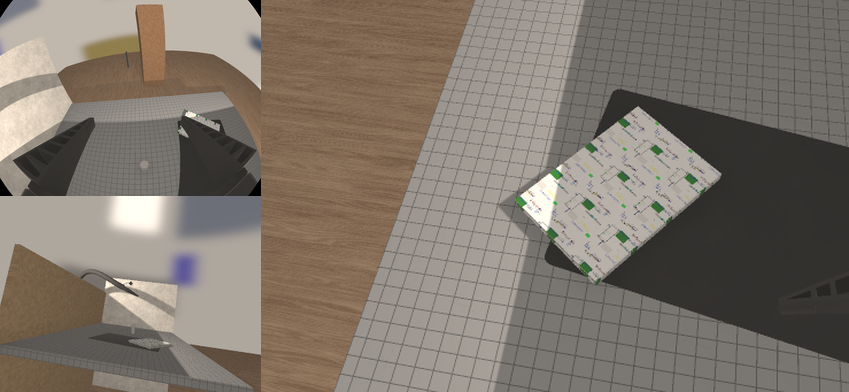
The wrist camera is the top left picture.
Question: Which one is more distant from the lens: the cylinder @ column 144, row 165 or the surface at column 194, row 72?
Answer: the surface at column 194, row 72

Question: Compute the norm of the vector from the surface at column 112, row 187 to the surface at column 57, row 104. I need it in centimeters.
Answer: approx. 54 centimetres

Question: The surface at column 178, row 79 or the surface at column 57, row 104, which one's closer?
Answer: the surface at column 57, row 104

